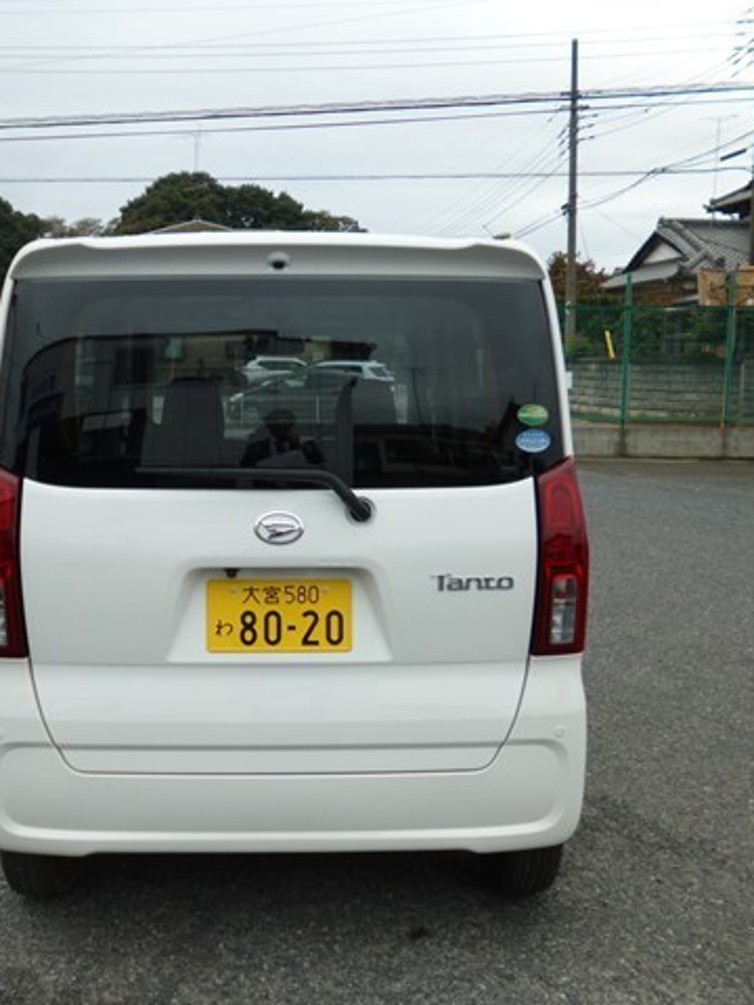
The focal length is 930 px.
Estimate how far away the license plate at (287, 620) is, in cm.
211.3
